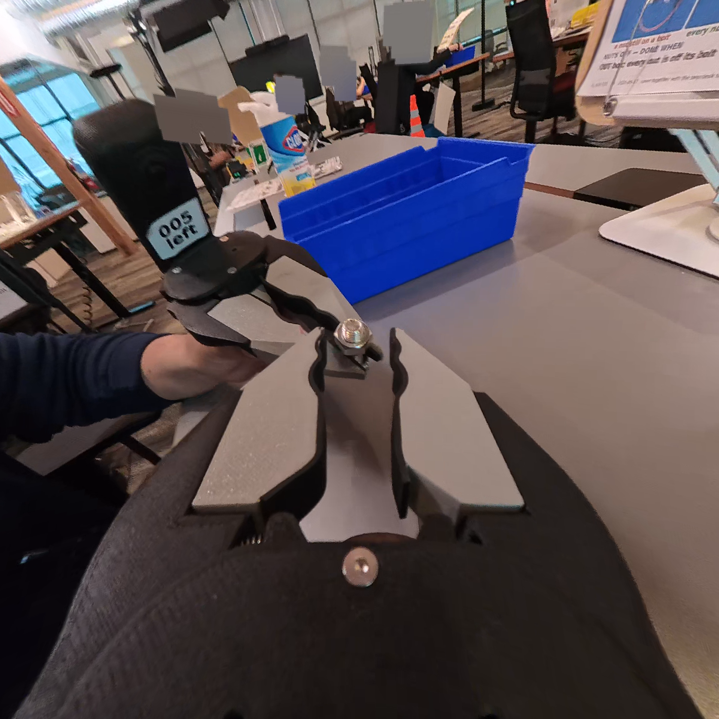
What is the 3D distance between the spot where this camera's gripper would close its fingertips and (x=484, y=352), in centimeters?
16.4

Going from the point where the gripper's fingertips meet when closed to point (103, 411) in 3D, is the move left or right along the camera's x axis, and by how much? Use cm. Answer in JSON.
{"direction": "left", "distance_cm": 28.3}

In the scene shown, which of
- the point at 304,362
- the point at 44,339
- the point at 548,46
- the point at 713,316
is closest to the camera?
the point at 304,362

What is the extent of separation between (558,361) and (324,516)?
216 mm

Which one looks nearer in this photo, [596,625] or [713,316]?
[596,625]

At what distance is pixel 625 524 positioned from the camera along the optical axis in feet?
0.52

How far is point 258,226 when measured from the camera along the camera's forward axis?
31.64 inches

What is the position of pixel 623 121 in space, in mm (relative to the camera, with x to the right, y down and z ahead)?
(234, -212, 268)

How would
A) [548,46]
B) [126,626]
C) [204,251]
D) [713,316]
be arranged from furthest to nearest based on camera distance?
1. [548,46]
2. [713,316]
3. [204,251]
4. [126,626]

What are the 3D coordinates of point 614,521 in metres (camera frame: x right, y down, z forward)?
(0.137, 0.087, 0.162)

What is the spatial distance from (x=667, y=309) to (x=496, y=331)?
0.13 m

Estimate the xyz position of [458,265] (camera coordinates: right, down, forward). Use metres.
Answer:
(0.128, -0.121, 0.389)

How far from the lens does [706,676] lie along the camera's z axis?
0.12 metres

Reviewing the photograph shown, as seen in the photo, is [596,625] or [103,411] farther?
[103,411]

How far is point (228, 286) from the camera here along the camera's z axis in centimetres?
19.3

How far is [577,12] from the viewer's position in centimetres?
210.7

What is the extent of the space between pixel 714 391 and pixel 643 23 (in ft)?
0.98

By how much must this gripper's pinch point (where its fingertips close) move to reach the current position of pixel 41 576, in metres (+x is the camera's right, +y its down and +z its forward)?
(-0.264, 0.195, 0.098)

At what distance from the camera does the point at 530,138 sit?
272.1 centimetres

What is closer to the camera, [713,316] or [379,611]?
[379,611]

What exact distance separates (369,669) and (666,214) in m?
0.49

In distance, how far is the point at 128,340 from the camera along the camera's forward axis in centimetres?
32.8

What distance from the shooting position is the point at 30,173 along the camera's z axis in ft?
14.67

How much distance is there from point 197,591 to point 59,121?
24.507 feet

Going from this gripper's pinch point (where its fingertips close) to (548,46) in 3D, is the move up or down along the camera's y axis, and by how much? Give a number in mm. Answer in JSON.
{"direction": "up", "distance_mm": 1996}

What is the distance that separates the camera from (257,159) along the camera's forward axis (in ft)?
5.44

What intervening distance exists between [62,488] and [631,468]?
0.50 metres
